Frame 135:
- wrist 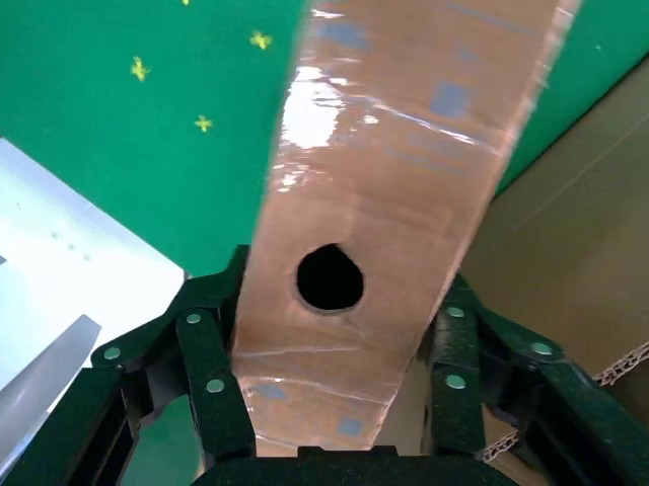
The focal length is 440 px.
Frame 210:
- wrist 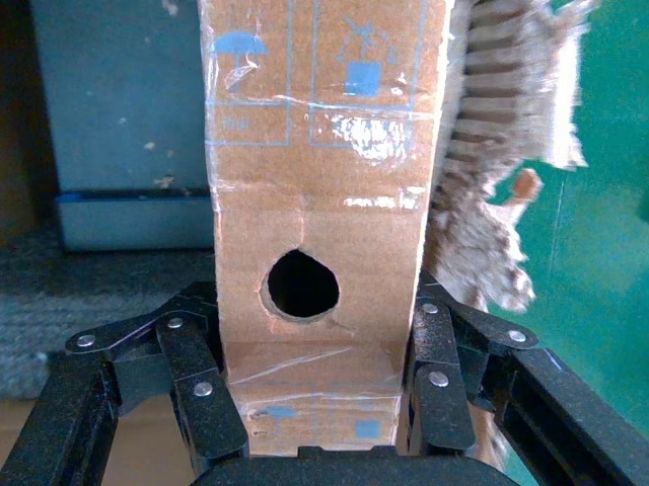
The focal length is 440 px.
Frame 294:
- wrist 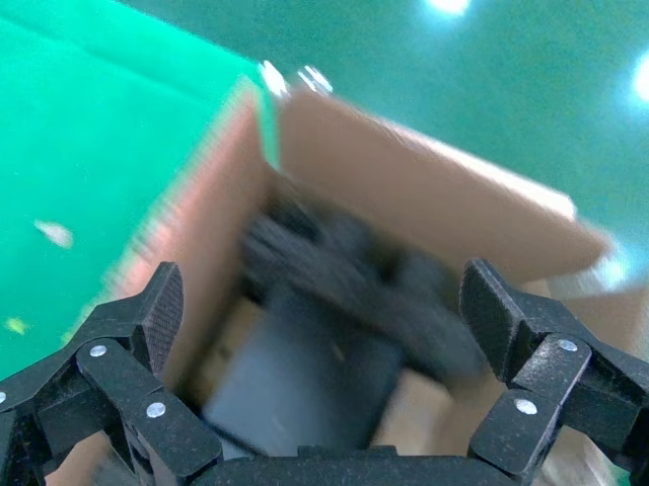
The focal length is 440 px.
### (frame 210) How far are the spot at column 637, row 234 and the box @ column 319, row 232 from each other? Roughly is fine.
around 43 cm

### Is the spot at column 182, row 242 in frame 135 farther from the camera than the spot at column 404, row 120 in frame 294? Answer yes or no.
no

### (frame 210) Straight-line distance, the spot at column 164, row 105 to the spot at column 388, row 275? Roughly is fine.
around 27 cm

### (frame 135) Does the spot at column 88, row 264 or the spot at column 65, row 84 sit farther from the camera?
the spot at column 88, row 264

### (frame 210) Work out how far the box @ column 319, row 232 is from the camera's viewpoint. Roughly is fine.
around 11 cm

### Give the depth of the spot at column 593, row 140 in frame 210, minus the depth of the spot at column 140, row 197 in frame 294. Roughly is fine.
-9 cm

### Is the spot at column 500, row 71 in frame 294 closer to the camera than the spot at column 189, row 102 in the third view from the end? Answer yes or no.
no

